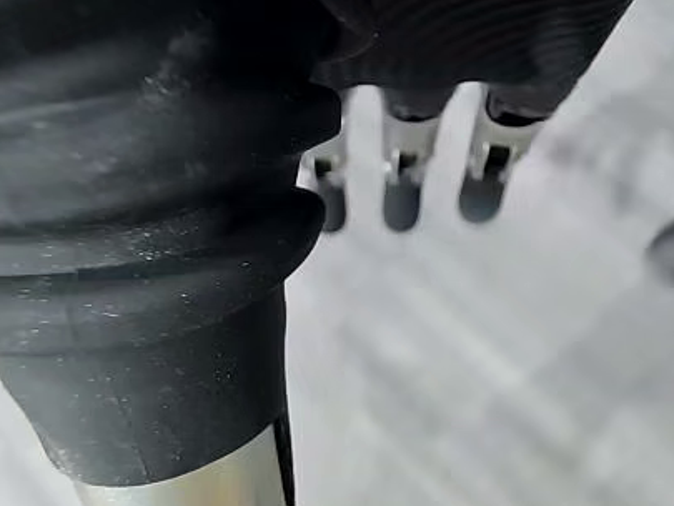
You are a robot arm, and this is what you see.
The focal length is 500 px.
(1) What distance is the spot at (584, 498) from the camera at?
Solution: 53.3 cm, roughly.
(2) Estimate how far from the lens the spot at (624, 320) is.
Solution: Somewhere near 51.4 cm.
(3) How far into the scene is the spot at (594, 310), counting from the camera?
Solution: Depth: 52.5 cm.
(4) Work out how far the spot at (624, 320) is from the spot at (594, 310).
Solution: Close to 2.9 cm.
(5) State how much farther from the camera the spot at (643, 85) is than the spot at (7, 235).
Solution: By about 45.1 cm.
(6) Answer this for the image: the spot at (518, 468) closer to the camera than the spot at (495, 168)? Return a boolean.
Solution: false
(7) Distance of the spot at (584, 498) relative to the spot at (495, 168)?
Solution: Just about 50.3 cm.
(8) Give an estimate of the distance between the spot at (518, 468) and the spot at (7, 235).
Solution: Best guess: 61.5 cm.
